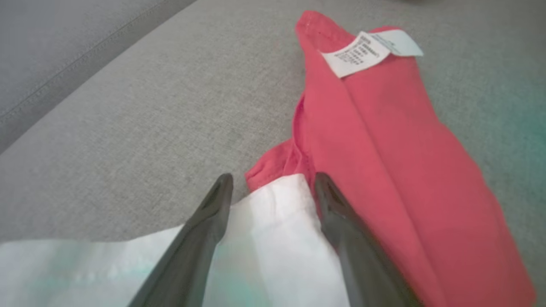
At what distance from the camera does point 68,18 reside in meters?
0.298

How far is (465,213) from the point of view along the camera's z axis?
75mm

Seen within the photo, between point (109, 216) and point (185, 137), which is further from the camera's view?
point (185, 137)

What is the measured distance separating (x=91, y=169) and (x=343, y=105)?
153 mm

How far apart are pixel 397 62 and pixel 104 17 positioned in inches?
16.52

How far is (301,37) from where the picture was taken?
0.132 m

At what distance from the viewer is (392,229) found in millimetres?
72

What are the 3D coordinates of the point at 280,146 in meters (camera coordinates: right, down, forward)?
(0.004, -0.009, 0.112)

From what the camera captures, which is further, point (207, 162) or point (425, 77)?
point (425, 77)

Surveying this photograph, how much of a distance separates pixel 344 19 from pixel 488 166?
16.5 centimetres

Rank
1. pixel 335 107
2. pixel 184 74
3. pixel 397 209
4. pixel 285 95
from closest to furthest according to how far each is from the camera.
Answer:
pixel 397 209 < pixel 335 107 < pixel 285 95 < pixel 184 74

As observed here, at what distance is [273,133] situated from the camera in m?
0.127

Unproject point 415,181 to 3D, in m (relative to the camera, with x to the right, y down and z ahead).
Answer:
(0.056, 0.008, 0.081)

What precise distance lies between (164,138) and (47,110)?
274 millimetres

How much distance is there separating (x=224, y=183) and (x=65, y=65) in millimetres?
356

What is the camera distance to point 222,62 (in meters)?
0.168

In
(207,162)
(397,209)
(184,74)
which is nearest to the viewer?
(397,209)

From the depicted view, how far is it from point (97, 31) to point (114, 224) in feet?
1.150

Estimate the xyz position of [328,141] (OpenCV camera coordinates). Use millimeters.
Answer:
(25, -9, 95)

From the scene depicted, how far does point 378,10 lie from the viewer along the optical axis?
0.646ft

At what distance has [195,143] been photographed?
0.128 meters

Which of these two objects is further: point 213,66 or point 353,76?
point 213,66

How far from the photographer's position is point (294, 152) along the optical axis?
107 mm
